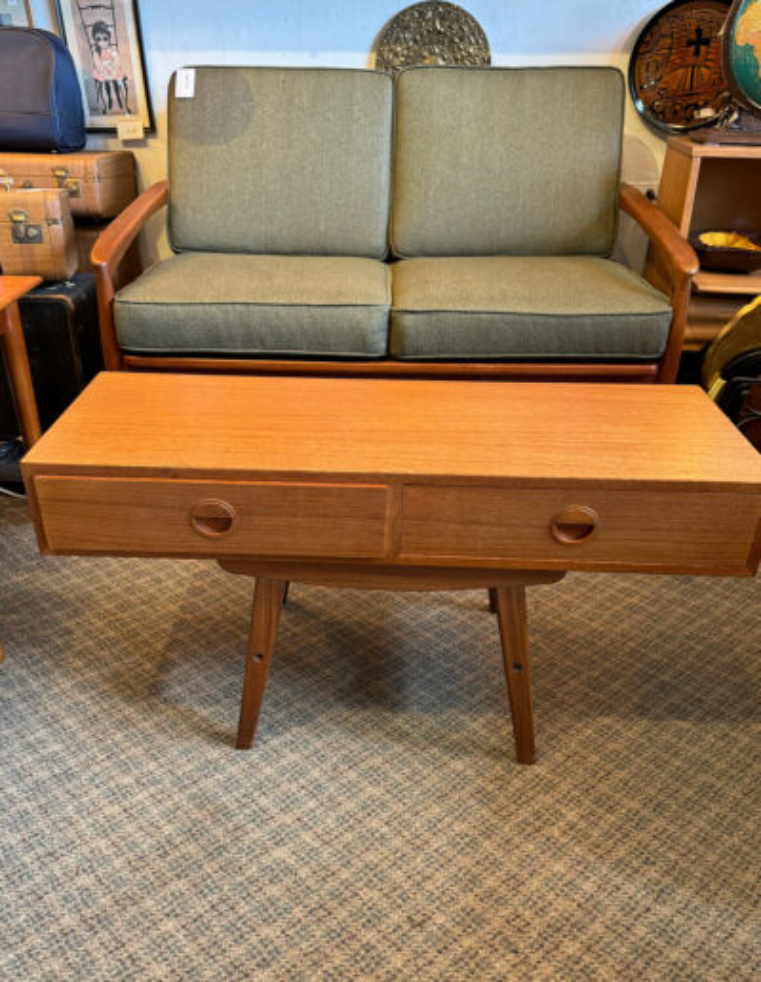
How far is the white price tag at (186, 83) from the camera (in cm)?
204.1
